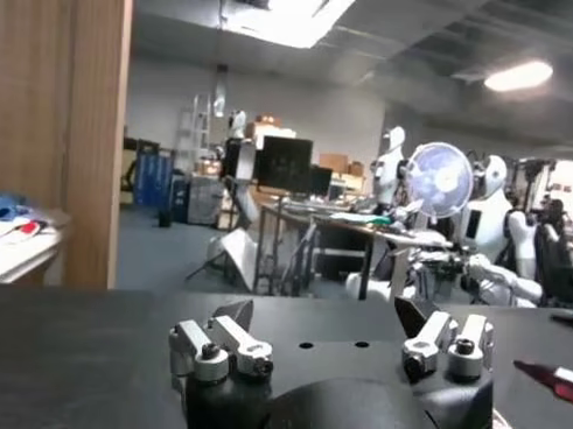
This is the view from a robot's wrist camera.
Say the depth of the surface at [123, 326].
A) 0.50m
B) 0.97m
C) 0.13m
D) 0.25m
A
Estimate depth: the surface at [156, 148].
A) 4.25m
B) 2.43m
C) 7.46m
C
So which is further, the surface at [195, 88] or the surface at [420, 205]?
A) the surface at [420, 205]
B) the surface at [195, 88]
B
